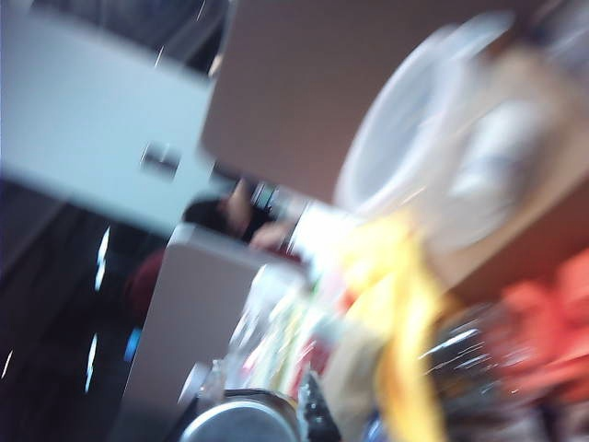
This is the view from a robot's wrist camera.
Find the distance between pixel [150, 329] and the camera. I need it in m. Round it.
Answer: Approx. 1.1 metres
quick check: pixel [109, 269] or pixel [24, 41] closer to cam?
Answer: Pixel [24, 41]
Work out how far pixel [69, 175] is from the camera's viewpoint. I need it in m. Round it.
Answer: Approx. 2.5 metres
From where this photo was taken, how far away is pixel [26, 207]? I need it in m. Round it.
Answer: Approx. 3.1 metres
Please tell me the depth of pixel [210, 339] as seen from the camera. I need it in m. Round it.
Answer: Approx. 1.1 metres
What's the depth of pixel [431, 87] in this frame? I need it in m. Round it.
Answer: Approx. 0.3 metres
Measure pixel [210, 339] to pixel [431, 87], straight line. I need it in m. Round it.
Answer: Approx. 0.9 metres
